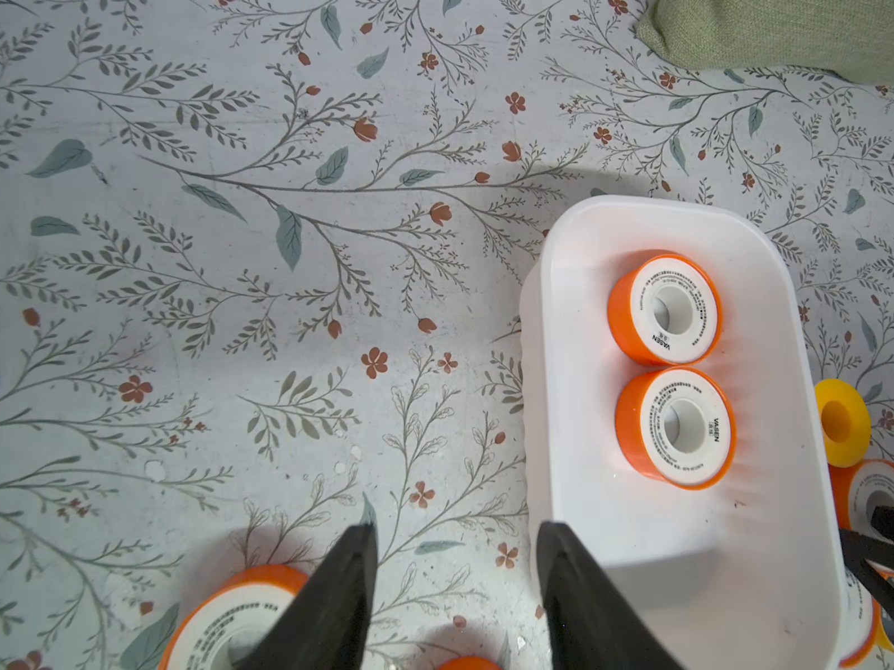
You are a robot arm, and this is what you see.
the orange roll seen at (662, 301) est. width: 7.3 centimetres
